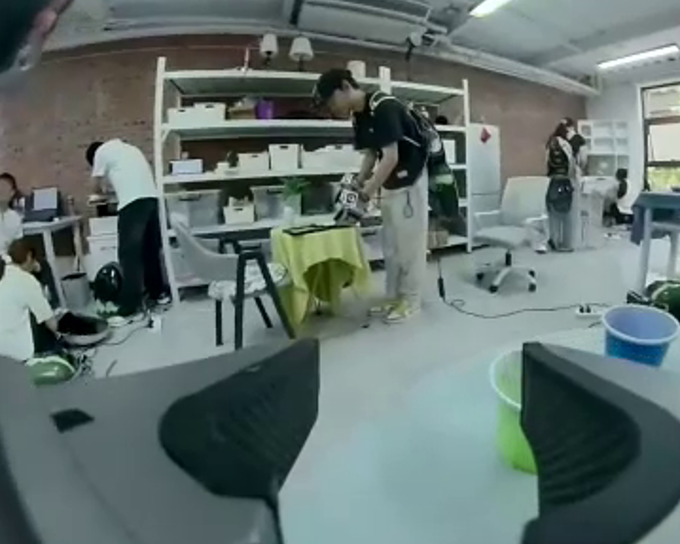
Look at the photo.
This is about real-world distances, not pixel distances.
### How far is it from the spot at (411,207) over to the spot at (569,186)?
2.33 metres

### What is the distance between the camera and the spot at (442,71)?
3.13 metres

### What's the depth of the spot at (538,326) in this frame?
1.55 metres

### How far does the camera sit from the spot at (411,207)?
1.64 metres

### Please estimate how far the spot at (538,326) lies from the spot at (510,146).
3.55 metres

### What's the camera depth reading for the spot at (302,296)?
1.68 metres

### depth check: the spot at (590,290) beyond the spot at (510,146)? (yes/no)
no

